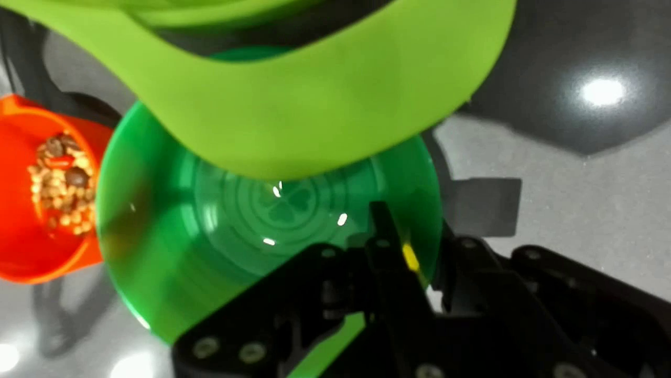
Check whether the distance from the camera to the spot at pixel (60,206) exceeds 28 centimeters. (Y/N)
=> N
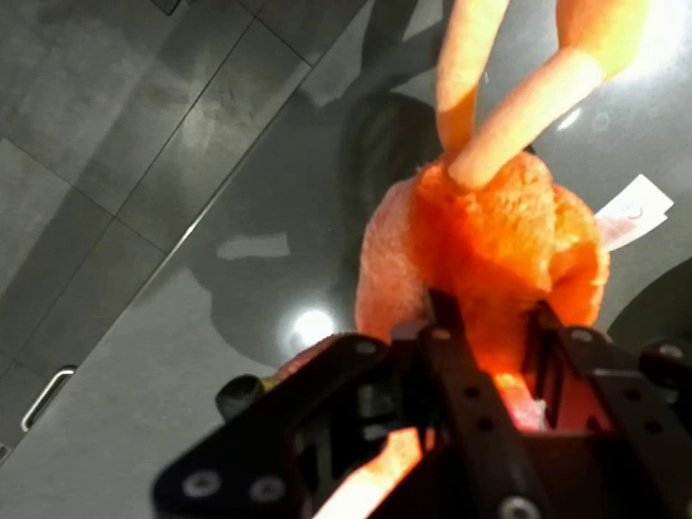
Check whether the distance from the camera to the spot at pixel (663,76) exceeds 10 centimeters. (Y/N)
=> Y
